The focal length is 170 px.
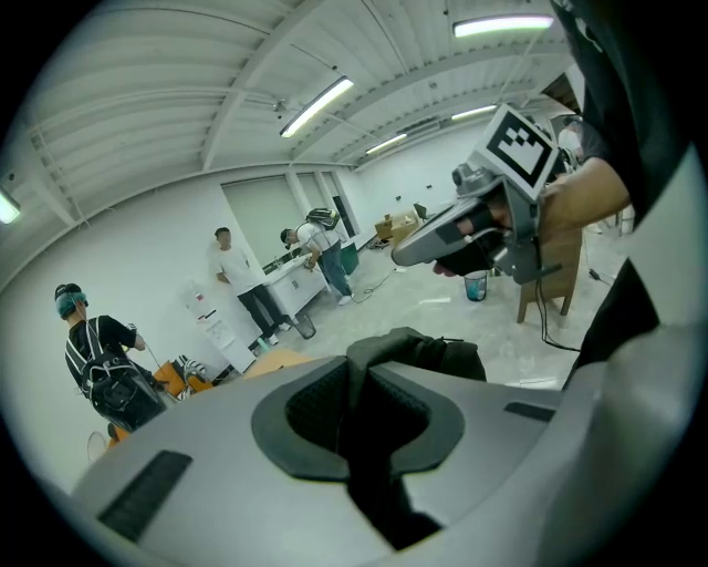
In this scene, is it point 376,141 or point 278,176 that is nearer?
point 278,176

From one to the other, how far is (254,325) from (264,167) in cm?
276.5

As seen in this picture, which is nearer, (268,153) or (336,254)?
(336,254)

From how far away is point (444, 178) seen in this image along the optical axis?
415.1 cm

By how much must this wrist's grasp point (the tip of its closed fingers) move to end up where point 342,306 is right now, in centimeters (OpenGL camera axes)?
(-15.8, -31.9, -213.9)

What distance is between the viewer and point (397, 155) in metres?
4.404

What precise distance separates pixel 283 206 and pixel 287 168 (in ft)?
2.811

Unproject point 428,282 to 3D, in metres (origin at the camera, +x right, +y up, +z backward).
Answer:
(0.906, -0.047, -1.896)

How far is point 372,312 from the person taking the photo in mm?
1840

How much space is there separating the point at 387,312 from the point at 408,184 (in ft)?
15.448

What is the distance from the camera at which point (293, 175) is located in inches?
119.49

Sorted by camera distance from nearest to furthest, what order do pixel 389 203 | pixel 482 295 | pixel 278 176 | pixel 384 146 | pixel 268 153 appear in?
pixel 482 295
pixel 268 153
pixel 278 176
pixel 384 146
pixel 389 203

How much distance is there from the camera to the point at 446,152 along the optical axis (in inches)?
147.38

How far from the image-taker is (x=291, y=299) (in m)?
2.241

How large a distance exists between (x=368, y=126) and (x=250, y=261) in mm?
3643

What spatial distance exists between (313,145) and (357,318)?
3.078 m

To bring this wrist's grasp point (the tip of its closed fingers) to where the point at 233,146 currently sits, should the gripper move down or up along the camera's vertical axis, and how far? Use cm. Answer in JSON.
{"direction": "up", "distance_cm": 192.4}

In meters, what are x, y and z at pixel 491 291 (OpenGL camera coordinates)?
(1.306, -0.121, -1.302)

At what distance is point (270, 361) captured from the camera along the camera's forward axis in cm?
104.8

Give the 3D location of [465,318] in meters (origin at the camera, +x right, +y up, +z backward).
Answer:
(0.929, -0.328, -1.212)

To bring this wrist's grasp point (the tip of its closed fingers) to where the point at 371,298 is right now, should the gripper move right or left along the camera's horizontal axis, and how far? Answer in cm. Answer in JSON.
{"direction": "right", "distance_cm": 22.3}

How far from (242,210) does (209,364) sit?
2.283 m

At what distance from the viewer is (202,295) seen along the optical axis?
1.499 m

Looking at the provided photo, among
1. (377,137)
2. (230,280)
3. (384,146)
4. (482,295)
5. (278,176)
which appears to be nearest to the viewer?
(482,295)

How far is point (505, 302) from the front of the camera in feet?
3.674

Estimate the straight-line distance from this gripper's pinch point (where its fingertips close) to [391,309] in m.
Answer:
1.712

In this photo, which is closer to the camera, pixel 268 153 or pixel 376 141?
pixel 268 153
